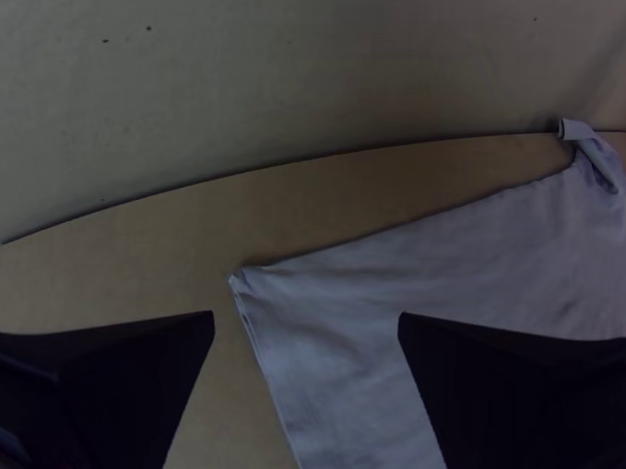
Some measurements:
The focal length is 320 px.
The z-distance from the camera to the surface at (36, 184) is 20.0 cm.
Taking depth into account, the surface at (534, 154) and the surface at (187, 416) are 45.3 cm apart.
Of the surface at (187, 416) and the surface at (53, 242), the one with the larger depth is the surface at (53, 242).
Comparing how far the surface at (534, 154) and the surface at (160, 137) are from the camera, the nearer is the surface at (160, 137).
